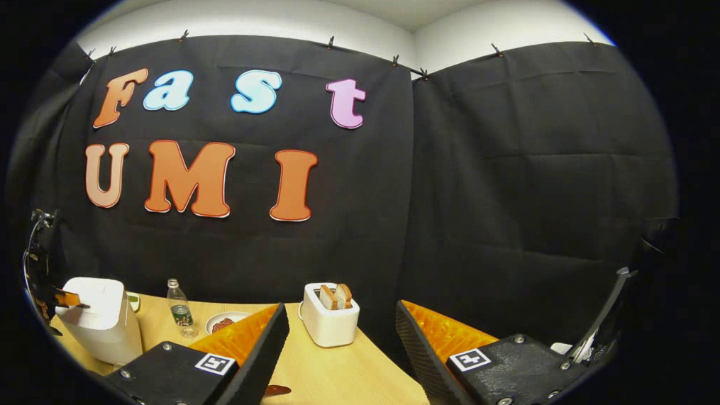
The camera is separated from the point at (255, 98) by 75.6 cm.
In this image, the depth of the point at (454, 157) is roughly 89.4 cm.
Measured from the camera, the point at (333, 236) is 94.1 cm away.
